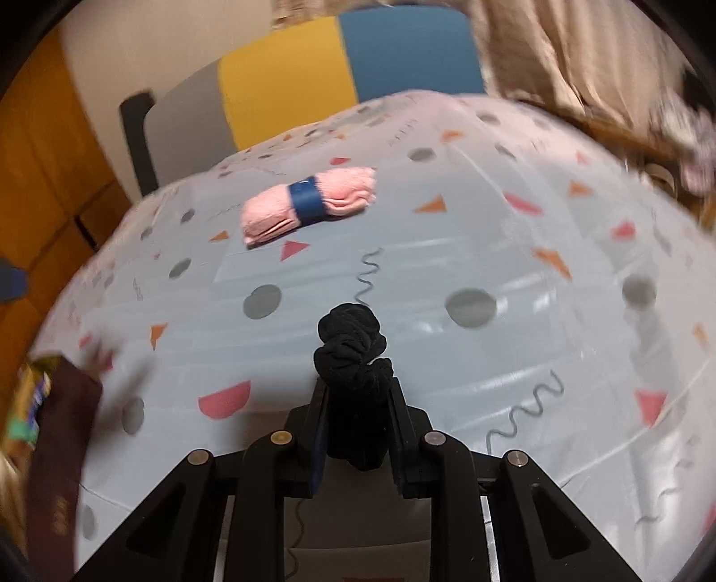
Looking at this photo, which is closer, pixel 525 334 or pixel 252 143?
pixel 525 334

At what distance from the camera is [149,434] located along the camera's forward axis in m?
0.130

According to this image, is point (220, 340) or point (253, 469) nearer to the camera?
point (253, 469)

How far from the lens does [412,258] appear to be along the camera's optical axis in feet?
0.598

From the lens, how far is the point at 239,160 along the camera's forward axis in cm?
60.8

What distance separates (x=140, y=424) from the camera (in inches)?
5.34

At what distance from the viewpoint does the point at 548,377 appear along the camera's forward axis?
11.1cm

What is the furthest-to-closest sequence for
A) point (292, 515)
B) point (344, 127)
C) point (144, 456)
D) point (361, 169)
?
point (344, 127) → point (361, 169) → point (144, 456) → point (292, 515)

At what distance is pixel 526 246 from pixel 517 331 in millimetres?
72

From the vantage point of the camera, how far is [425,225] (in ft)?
0.668

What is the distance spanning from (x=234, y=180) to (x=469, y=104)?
41.0cm

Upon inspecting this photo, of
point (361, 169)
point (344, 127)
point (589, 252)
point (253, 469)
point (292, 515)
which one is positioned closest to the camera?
point (253, 469)

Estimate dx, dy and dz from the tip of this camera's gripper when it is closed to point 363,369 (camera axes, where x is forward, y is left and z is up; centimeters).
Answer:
(-3.2, -0.2, 1.6)

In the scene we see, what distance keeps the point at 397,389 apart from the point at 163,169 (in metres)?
1.064

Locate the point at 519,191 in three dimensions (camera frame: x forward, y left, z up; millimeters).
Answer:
(195, -144, 107)

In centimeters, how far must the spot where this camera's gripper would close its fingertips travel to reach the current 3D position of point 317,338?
4.2

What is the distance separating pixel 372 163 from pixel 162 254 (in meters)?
0.295

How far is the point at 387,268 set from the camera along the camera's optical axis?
182mm

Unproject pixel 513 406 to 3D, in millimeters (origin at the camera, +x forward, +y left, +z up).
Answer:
(109, -74, -44)

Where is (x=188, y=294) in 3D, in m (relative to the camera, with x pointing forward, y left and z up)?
(0.213, 0.149, 0.016)

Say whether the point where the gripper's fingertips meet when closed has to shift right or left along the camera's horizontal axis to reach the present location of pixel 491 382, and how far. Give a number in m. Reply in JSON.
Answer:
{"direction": "right", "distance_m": 0.065}

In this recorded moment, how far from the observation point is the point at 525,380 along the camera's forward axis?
0.115 m

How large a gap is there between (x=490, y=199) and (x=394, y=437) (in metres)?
0.205

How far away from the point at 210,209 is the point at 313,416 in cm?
38.2

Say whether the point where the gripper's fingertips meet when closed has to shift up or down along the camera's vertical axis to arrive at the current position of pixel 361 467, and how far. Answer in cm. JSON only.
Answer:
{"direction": "down", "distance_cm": 2.7}

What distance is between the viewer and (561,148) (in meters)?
0.237
